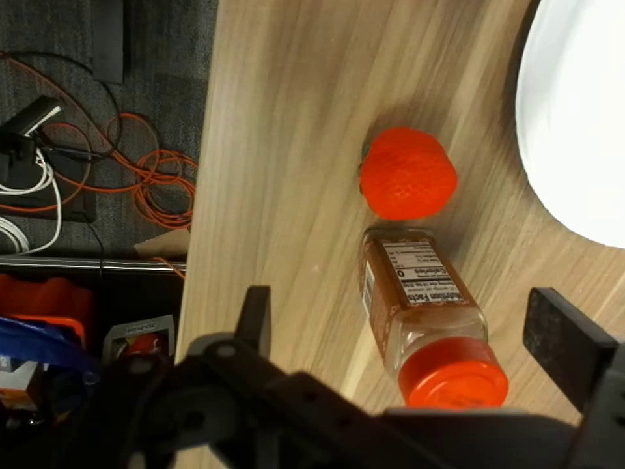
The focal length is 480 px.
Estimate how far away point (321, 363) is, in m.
0.332
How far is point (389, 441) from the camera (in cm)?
7.7
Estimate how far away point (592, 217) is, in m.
0.274
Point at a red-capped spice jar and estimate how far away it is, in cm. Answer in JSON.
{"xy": [428, 321], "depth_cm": 20.9}
